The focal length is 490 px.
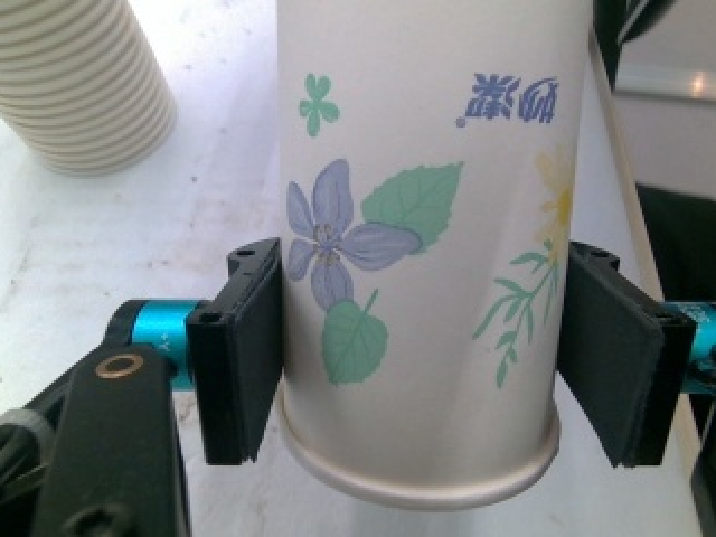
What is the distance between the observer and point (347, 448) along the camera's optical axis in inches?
3.41

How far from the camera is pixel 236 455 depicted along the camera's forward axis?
80 mm

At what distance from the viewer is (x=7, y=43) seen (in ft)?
0.59

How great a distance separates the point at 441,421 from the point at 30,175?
0.808ft

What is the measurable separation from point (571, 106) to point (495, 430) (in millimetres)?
55

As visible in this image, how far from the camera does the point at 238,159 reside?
0.24 metres

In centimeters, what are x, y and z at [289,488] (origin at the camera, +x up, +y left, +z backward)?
(-7.4, 2.3, -16.3)

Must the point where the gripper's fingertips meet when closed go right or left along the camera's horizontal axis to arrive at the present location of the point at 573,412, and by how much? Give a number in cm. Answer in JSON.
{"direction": "right", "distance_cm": 6.4}

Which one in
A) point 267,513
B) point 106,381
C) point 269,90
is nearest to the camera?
point 106,381

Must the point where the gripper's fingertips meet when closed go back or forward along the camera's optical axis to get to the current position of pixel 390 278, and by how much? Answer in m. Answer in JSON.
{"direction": "back", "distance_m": 0.036}

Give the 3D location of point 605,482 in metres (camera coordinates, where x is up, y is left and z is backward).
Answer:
(-0.071, -0.083, -0.159)

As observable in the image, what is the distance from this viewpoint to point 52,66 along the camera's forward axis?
19.0 centimetres

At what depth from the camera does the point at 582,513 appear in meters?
0.15

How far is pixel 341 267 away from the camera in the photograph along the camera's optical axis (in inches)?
3.14

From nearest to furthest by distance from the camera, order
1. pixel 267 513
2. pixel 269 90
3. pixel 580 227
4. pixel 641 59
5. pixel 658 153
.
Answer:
pixel 267 513 → pixel 580 227 → pixel 269 90 → pixel 658 153 → pixel 641 59

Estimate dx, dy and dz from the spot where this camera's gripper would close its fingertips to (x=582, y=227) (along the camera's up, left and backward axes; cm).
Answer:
(2.6, -8.5, -9.5)

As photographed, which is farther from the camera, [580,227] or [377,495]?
[580,227]

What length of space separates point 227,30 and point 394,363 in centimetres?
27.8

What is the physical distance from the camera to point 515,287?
0.258 feet

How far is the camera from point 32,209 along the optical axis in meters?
0.23

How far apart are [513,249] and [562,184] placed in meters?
0.01

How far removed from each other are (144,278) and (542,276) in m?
0.17

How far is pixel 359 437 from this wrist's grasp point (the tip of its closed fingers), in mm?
38

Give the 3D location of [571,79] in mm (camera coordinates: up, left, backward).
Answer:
(30, -34, -75)

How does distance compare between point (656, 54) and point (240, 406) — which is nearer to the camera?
point (240, 406)

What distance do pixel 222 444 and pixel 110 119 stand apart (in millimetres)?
189

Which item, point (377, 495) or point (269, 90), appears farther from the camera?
point (269, 90)
